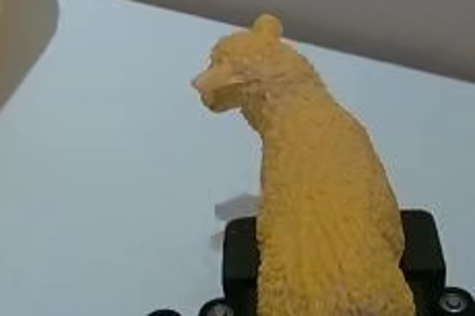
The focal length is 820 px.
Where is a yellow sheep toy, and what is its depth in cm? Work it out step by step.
Position in the image: (335, 292)
Opposite edges: (258, 231), (392, 195)
Span in the image = √((392 - 258)² + (231 - 195)²) = 139 px
Actual span ≈ 2.7 cm
Distance = focal length · actual span / span in the image = 820 · 2.7 / 139 = 15.9 cm
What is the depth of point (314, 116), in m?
0.171
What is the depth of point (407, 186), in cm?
25.9
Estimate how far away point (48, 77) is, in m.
0.258
